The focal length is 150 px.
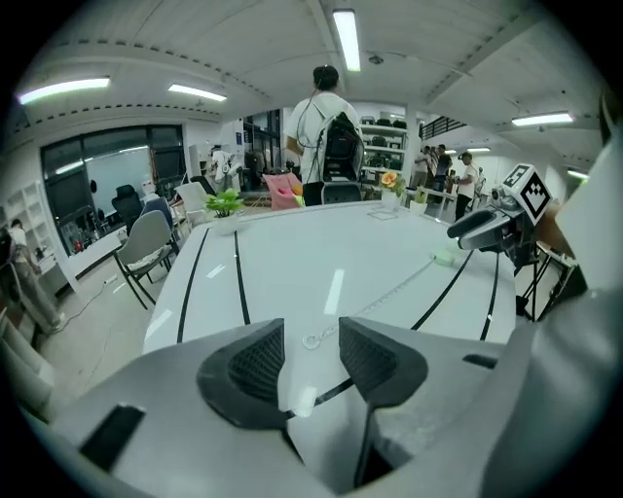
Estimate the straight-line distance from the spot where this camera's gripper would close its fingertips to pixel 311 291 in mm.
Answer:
75

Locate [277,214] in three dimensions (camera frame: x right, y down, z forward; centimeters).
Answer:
(-11.2, -10.5, 45.9)

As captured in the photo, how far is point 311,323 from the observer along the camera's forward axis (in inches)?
5.65

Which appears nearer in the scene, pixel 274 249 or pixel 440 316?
pixel 440 316

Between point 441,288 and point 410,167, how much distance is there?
12.291ft

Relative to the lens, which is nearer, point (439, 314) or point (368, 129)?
point (439, 314)

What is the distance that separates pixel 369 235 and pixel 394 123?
3671mm

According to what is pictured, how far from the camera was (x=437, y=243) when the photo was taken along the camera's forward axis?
308mm

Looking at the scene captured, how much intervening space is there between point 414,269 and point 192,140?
17.246ft

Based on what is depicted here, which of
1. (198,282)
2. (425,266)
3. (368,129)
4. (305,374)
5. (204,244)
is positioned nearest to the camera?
(305,374)

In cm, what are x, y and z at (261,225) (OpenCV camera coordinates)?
(-13.9, -5.9, 38.2)

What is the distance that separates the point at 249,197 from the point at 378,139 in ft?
12.254

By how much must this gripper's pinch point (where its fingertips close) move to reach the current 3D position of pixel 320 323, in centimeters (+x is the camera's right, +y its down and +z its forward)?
(0.0, 2.6, 3.4)

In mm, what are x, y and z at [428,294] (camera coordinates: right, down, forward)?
(162, 66, 170)

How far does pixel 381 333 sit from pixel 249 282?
0.578 feet

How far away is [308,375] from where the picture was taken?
3.85 inches

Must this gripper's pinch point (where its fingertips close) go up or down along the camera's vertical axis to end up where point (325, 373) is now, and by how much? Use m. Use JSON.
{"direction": "down", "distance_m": 0.051}

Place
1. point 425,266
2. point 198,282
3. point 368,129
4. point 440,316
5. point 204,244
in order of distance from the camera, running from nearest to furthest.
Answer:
point 440,316 → point 198,282 → point 425,266 → point 204,244 → point 368,129

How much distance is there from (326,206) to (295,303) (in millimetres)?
452

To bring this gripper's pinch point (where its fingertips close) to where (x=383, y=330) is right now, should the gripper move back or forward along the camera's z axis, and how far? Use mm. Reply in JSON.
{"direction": "back", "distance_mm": 37}

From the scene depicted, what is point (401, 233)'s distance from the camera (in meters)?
0.353

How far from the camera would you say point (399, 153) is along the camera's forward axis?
8.493 ft

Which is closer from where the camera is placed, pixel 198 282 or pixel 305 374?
pixel 305 374

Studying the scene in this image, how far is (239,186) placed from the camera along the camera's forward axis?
4.593m

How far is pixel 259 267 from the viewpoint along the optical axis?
224 millimetres

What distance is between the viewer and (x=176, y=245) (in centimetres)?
172.5

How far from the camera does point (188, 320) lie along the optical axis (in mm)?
130
